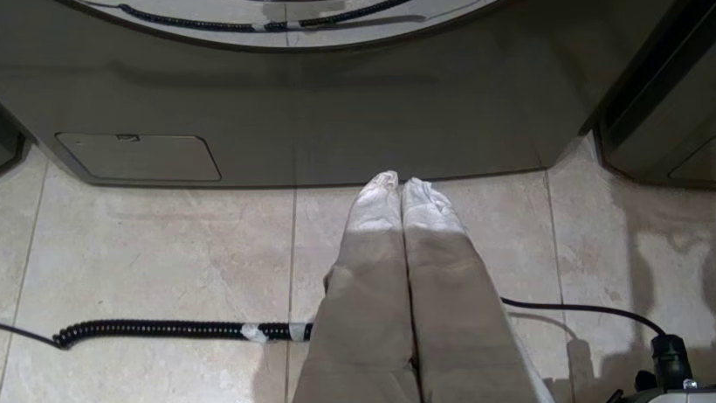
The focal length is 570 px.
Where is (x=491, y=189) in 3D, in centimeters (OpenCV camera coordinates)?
(17.4, -1.6, 75.9)

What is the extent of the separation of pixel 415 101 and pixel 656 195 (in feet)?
1.294

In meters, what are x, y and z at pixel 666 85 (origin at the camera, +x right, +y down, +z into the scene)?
(0.324, -0.121, 0.613)

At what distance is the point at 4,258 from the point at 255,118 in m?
0.390

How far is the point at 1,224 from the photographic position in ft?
2.356

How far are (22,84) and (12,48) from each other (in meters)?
0.056

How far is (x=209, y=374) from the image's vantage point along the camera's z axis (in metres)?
0.657

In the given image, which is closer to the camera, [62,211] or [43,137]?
[43,137]

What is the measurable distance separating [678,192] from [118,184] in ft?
2.388

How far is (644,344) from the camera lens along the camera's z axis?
0.685m

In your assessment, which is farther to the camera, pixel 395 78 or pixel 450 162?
pixel 450 162

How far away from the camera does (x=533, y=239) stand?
734 mm

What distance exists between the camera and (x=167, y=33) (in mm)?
455

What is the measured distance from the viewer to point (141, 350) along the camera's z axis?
26.15 inches

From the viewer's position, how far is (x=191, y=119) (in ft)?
1.904

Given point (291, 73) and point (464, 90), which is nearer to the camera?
point (291, 73)

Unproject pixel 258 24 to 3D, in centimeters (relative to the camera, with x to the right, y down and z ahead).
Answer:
(-7.6, -13.4, 44.2)

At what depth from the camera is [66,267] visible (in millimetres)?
699

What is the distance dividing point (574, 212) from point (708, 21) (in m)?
0.279

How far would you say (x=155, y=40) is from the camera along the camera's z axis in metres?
0.469

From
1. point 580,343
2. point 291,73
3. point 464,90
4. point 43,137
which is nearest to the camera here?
point 291,73

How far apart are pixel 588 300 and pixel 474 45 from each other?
37.4 centimetres

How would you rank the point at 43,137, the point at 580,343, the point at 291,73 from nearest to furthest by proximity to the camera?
the point at 291,73, the point at 43,137, the point at 580,343
